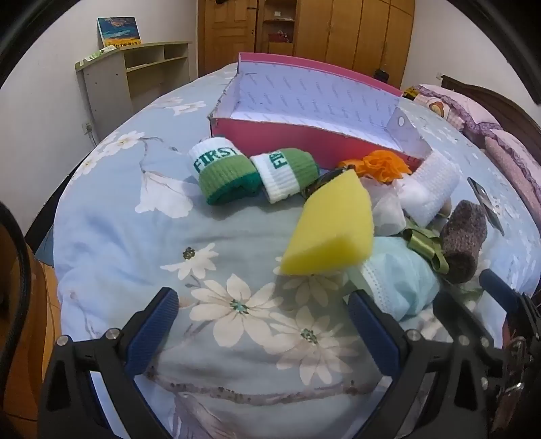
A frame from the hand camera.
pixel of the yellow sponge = (329, 226)
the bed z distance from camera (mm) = 135
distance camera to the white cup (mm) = not in this picture
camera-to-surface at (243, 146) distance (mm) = 197
